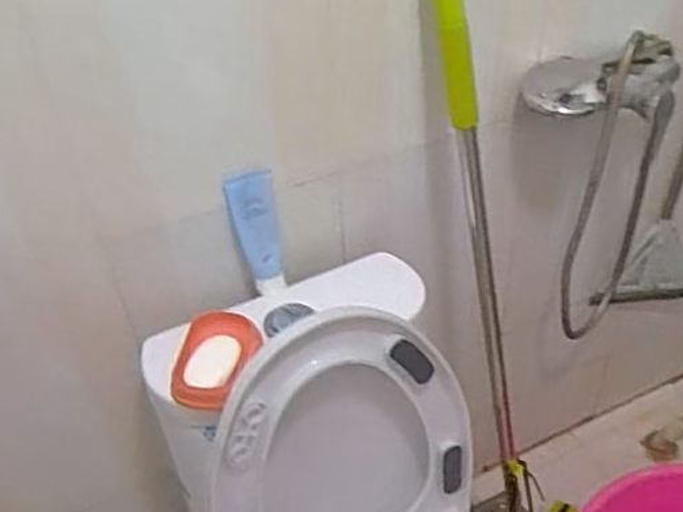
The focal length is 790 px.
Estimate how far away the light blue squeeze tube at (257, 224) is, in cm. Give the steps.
Edge pixels: (244, 173), (270, 292)
Real span ≈ 15.0 cm
Span in the image = √((270 - 244)² + (292 - 173)²) = 122 px
Depth = focal length × real span / span in the image = 790 × 15.0 / 122 = 97.1 cm
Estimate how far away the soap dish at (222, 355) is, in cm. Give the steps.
Edge pixels: (239, 314), (181, 406)
Real span ≈ 12.5 cm
Span in the image = √((239 - 181)² + (406 - 314)²) = 109 px
Depth = focal length × real span / span in the image = 790 × 12.5 / 109 = 90.6 cm
